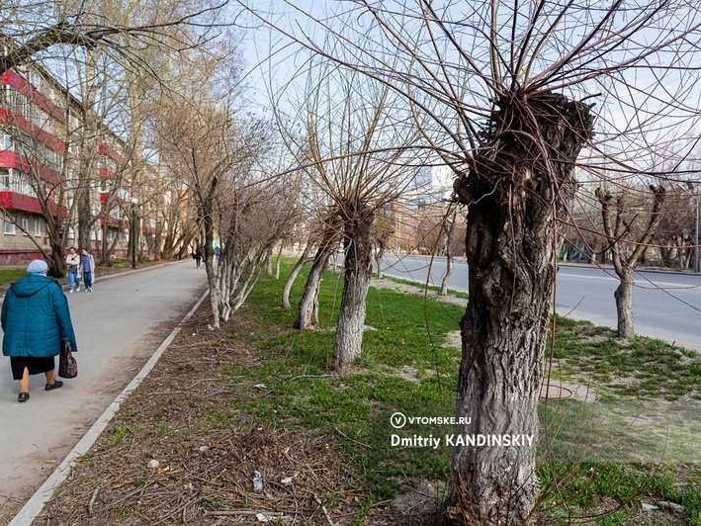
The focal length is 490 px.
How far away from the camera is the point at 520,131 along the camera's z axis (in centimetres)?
217

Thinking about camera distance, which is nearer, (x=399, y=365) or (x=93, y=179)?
(x=399, y=365)

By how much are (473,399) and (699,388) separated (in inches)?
213

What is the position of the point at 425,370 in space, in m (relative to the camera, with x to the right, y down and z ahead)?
(1.08, 1.55, 7.06)

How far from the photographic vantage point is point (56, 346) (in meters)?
5.54

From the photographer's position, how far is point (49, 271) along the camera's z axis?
69.1 ft

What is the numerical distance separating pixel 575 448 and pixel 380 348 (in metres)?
4.39

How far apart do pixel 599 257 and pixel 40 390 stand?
248 inches

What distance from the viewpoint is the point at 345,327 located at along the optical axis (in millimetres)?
6782

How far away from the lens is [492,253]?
8.34 ft

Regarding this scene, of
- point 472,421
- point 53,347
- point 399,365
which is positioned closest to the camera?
point 472,421

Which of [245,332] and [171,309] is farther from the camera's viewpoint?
[171,309]

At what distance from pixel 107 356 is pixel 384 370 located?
14.7 ft

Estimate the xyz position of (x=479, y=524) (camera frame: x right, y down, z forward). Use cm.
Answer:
(68, 139, 261)

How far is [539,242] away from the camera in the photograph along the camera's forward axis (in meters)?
2.46

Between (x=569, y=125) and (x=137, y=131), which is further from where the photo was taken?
(x=137, y=131)

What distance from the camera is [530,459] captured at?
2732 millimetres

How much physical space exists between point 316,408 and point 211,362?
2647mm

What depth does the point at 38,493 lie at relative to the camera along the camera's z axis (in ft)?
11.0

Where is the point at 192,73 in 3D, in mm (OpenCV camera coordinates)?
(-5316, -6357, 16234)

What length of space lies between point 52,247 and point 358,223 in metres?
19.3

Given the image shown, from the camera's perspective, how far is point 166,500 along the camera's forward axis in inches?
128

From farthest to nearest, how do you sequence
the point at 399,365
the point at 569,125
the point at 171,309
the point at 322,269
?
the point at 171,309 > the point at 322,269 > the point at 399,365 > the point at 569,125
